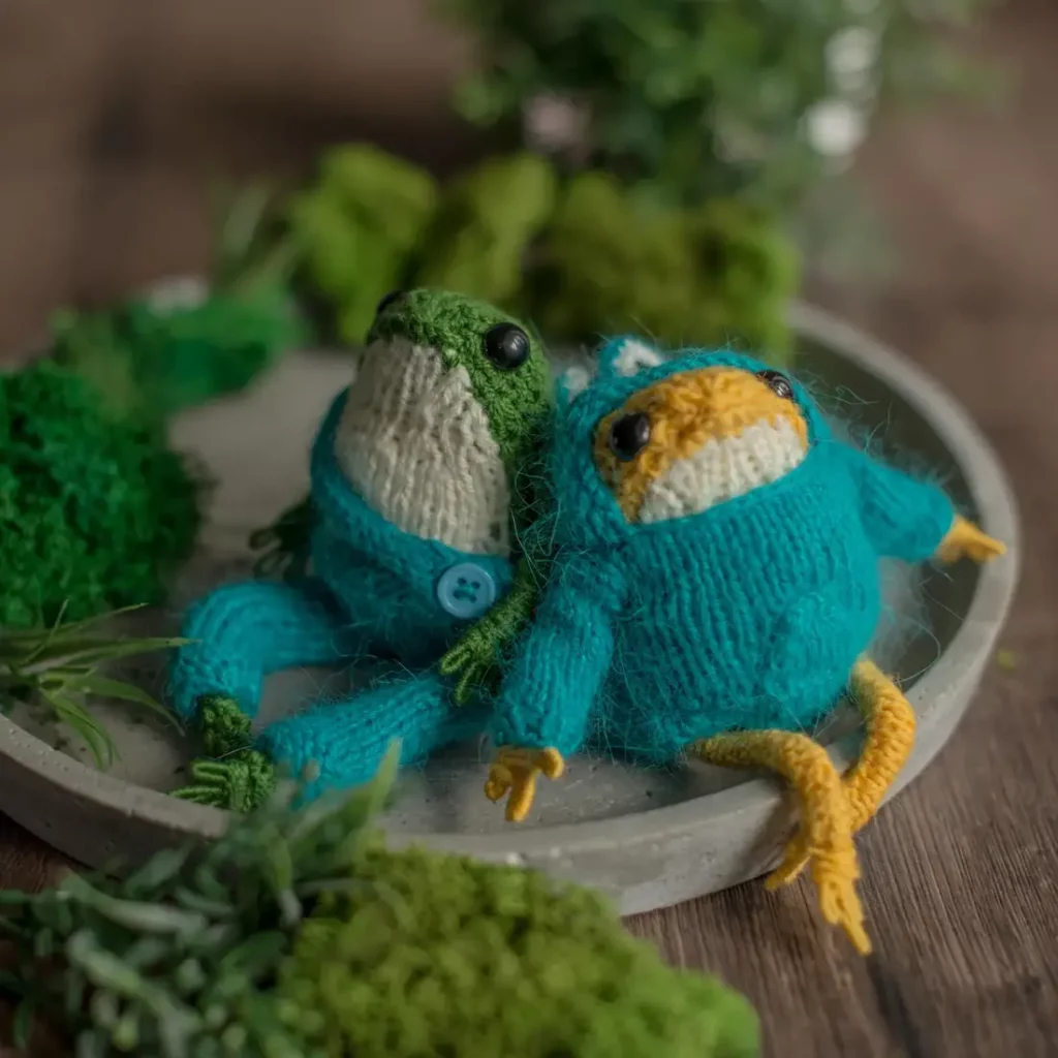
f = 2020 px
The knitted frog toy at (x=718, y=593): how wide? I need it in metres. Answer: 0.075 m.
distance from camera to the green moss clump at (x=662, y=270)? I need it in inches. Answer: 16.9 in.
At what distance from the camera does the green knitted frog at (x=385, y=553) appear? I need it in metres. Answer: 0.329 m.
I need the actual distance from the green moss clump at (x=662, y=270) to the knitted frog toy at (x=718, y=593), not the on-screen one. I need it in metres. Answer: 0.133 m.
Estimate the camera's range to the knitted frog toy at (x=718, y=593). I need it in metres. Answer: 0.315 m.
